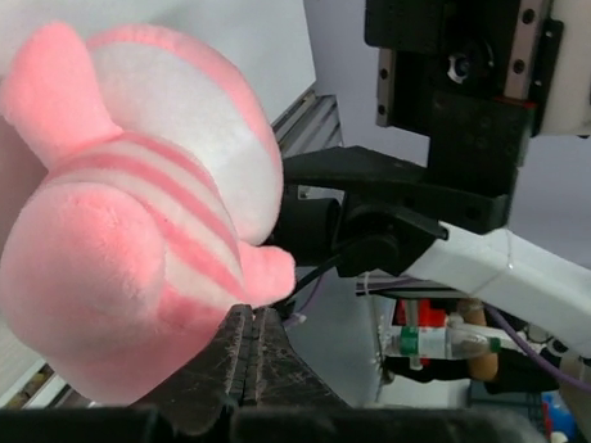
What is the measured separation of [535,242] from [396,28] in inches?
22.63

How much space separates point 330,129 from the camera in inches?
27.29

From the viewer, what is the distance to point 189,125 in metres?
0.184

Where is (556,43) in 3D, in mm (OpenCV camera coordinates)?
(106, -72, 214)

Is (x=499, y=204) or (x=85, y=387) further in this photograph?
(x=499, y=204)

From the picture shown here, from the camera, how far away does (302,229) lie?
42.9 centimetres

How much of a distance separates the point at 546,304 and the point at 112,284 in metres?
0.390

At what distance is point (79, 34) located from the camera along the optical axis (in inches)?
10.08

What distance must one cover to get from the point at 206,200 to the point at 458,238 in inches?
11.36

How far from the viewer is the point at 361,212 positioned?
15.60 inches

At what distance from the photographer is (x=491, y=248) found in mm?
412

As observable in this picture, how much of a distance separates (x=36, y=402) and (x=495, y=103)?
0.248m

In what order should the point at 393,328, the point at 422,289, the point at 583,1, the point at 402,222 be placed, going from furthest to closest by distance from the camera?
the point at 393,328, the point at 422,289, the point at 402,222, the point at 583,1

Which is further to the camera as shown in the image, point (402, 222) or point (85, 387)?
point (402, 222)

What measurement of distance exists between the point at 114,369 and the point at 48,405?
110mm

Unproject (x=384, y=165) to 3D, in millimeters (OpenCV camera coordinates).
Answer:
(46, -29, 266)

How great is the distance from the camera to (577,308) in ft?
1.366

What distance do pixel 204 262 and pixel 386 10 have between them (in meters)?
0.176

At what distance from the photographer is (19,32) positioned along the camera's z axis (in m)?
0.221

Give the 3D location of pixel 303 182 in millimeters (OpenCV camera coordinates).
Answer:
(4, -19, 259)

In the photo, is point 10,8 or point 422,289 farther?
point 422,289

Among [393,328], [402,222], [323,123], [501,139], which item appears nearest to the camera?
[501,139]

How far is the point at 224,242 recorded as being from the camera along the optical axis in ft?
0.531
